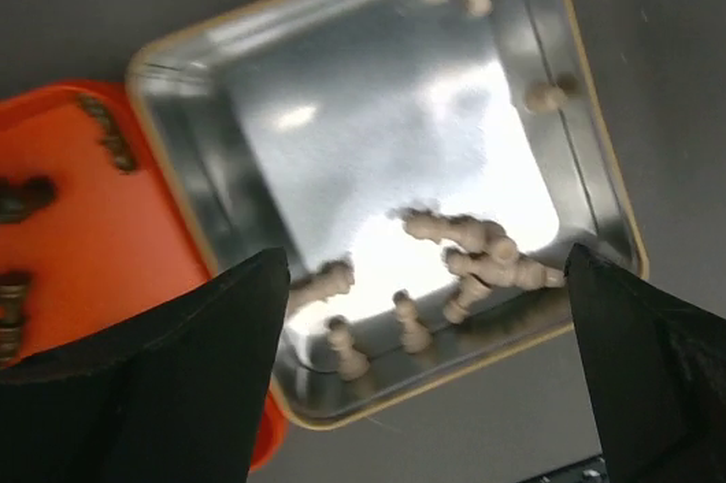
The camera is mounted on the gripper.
[request] Along the gripper's pointing direction, how far is the fingertip plane from the orange tray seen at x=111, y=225? Reply in plain English.
[reply] For the fingertips to be even with the orange tray, the arm must advance 8 cm.
[request] How far is the pale cream turned wooden chessmen seen at x=352, y=366 from my fingertips? Reply in plain English.
[reply] The separation between the fingertips and the pale cream turned wooden chessmen seen at x=352, y=366 measures 15 cm.
[request] State the lateral offset of the orange tray with respect to the gripper tips. Reply in plain English.
[reply] Taken left-right from the claw, the orange tray is located 16 cm to the left.
